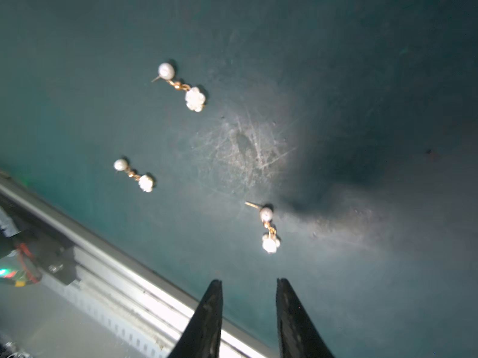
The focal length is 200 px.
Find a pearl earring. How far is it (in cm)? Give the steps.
Pixel: (270, 240)
Edge pixels: (258, 205), (276, 251)
Span in pixels = sqrt((276 - 258)**2 + (251 - 205)**2) = 49 px
True span ~ 3.1 cm
Distance = focal length * true span / span in pixels = 200 * 3.1 / 49 = 12.7 cm
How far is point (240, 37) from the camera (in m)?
0.099
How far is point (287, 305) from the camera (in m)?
0.081
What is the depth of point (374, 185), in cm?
10.3
